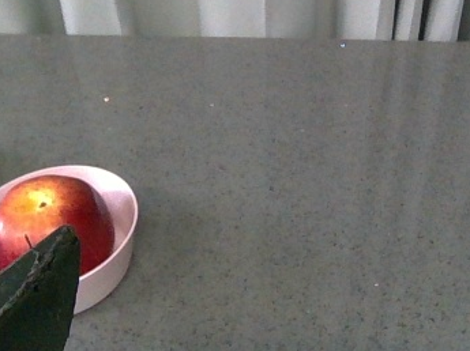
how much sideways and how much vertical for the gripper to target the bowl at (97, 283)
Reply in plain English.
116 mm left and 204 mm down should do it.
